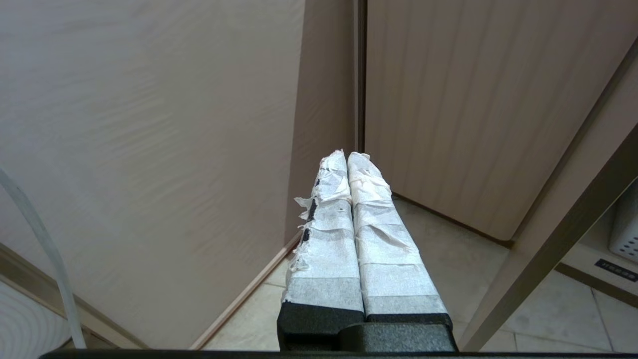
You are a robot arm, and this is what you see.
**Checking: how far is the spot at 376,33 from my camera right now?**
64.0 cm

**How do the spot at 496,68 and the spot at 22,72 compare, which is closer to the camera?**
the spot at 22,72

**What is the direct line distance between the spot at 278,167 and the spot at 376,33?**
33.4 cm

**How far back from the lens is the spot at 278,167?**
69.1 cm

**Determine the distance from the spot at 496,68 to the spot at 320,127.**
37.3 cm

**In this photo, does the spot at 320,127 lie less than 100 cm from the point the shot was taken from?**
yes

